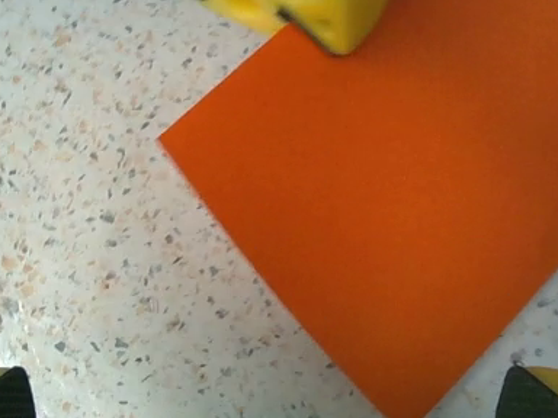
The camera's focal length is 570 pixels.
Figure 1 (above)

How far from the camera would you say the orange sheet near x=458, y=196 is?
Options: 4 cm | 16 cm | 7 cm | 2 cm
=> 16 cm
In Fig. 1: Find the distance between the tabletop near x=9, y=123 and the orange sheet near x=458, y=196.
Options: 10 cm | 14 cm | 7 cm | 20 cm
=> 14 cm
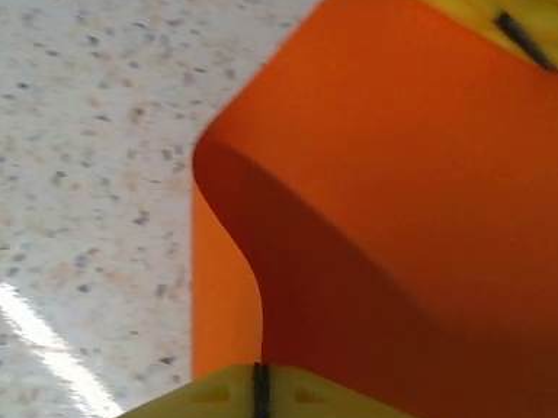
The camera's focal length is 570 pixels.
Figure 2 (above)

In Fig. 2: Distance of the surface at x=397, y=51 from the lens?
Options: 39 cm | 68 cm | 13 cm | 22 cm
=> 13 cm
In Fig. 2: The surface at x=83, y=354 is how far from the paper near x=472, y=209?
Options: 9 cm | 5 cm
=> 9 cm
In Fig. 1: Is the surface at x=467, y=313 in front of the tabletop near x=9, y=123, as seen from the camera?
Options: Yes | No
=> Yes
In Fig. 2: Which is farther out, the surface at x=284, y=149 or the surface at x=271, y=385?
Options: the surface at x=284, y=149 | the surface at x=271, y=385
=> the surface at x=284, y=149
